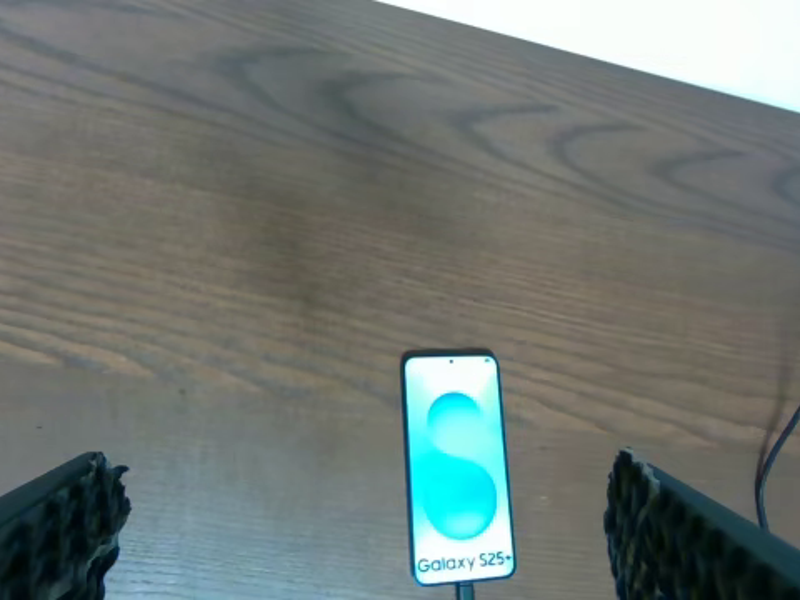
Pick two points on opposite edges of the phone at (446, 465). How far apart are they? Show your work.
Physical size ≈ 7.4 cm
Edges: (405, 468), (505, 463)
Size in the image = √((505 − 405)² + (468 − 463)²) = 100 px
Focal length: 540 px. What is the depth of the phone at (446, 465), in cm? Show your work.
Distance = focal length × physical size ÷ size in the image = 540 × 7.4 ÷ 100 = 40.0 cm
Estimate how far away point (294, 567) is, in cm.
35.7
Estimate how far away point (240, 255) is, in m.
0.398
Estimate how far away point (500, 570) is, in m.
0.378
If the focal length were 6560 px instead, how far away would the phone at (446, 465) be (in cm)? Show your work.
Distance = focal length × physical size ÷ size in the image = 6560 × 7.4 ÷ 100 = 485.4 cm
